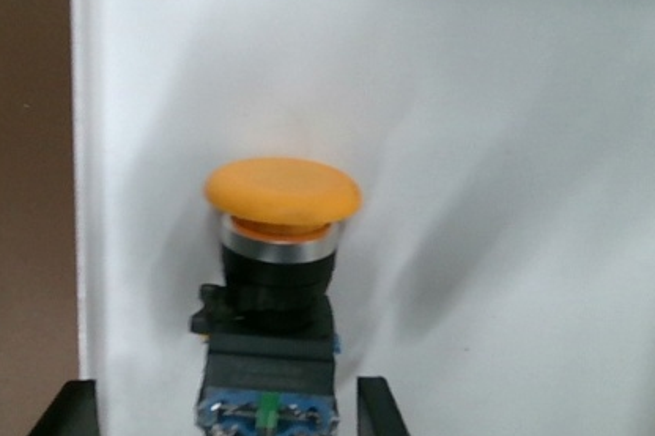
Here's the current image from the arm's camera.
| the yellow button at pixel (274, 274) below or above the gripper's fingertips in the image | above |
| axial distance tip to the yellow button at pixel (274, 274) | 2 centimetres |
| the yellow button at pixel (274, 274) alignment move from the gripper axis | right by 1 centimetre, up by 3 centimetres |
